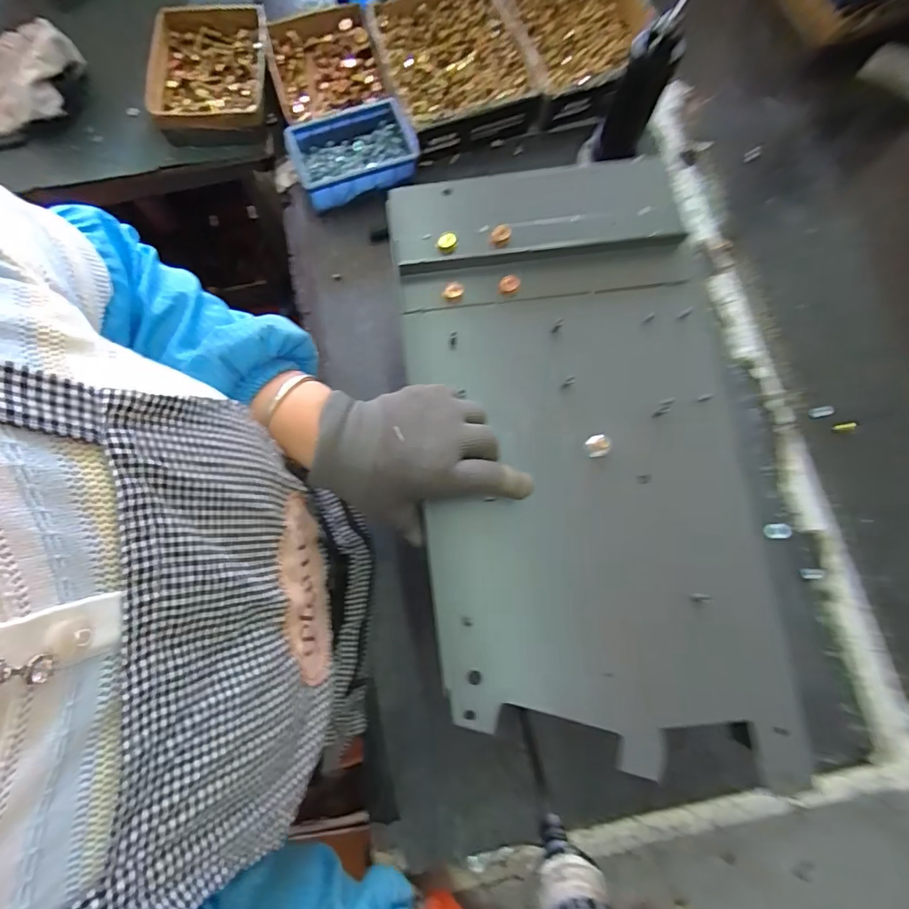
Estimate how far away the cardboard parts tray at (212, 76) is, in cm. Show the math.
Opposite edges: (205, 5), (205, 131)
Real size ≈ 16.4 cm
Apparent size = 131 - 5 = 126 px
Focal length ≈ 480 px
Distance = focal length * real size / apparent size = 480 * 16.4 / 126 = 62.5 cm
